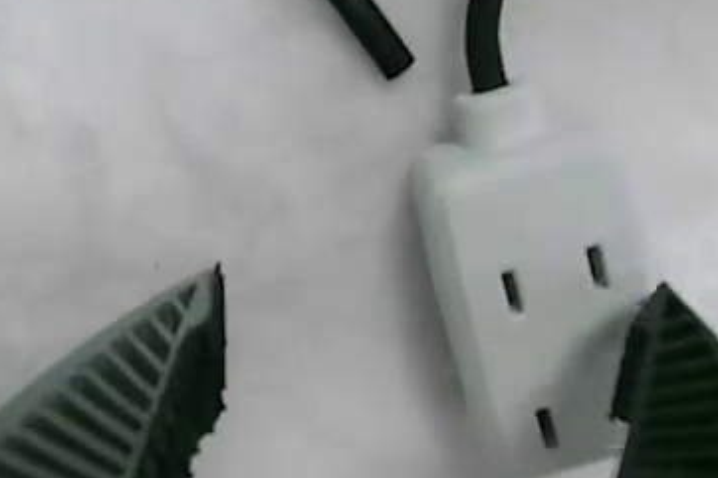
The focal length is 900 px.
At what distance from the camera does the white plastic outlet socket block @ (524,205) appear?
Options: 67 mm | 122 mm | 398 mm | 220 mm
122 mm
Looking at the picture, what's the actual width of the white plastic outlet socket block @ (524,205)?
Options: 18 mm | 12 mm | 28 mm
28 mm
